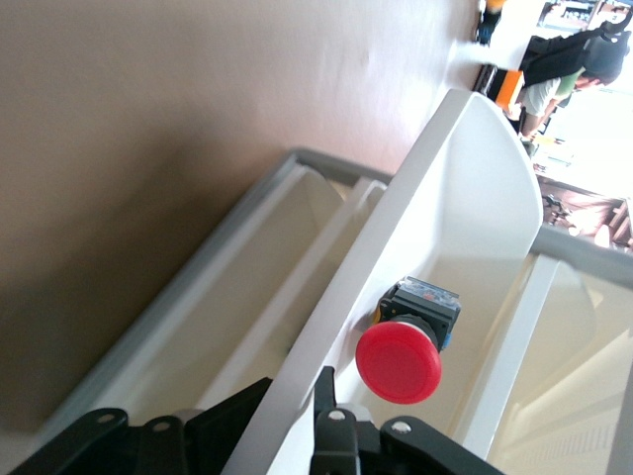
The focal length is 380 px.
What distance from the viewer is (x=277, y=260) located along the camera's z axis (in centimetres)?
28.4

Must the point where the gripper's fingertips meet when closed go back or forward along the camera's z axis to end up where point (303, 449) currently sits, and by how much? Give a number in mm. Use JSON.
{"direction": "back", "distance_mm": 19}

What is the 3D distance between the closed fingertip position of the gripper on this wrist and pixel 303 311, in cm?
8.8

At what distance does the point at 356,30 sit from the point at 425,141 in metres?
0.221

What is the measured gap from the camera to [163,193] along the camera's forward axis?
23.5 cm

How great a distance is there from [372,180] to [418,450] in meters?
0.219

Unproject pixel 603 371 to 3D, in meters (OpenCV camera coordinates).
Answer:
(0.222, 0.101, 0.297)

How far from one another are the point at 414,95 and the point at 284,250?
363 millimetres

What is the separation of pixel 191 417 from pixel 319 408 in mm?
41

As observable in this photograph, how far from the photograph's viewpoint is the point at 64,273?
7.92 inches

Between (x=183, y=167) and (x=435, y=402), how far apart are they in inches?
8.40

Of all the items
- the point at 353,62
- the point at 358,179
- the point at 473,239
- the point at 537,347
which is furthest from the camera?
the point at 353,62

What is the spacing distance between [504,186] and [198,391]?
232 millimetres

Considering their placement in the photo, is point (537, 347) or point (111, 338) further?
point (537, 347)

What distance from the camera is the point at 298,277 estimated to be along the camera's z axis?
25.2cm

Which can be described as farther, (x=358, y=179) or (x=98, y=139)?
(x=358, y=179)

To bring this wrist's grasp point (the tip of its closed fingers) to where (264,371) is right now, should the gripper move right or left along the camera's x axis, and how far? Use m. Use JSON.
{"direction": "left", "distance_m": 0.023}

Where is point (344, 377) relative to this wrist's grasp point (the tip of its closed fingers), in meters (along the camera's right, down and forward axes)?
(0.023, 0.006, 0.028)

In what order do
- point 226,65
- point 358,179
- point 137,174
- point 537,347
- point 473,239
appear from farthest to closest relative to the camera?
point 537,347, point 358,179, point 473,239, point 226,65, point 137,174

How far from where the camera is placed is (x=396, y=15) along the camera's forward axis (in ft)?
1.296

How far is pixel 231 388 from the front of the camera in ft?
0.719

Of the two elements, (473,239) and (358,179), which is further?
(358,179)

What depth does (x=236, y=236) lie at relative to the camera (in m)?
0.281

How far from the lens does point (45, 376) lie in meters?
0.216

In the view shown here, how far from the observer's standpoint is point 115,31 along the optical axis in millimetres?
175

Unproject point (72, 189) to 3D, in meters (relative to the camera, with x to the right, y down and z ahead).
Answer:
(-0.122, -0.026, 0.187)

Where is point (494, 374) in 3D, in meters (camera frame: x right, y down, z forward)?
(0.096, 0.073, 0.211)
